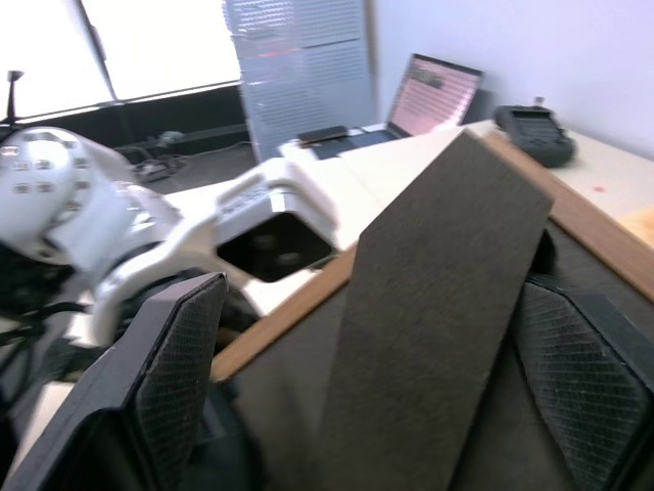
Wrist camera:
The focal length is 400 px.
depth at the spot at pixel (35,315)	24 centimeters.
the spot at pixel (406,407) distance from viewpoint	10 centimeters.
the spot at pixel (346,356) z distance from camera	10 centimeters.
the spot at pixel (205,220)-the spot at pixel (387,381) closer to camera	The spot at pixel (387,381).
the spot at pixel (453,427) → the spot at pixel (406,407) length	1 centimeter.
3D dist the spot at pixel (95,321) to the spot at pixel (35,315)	8 centimeters.
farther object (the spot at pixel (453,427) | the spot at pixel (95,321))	The spot at pixel (95,321).
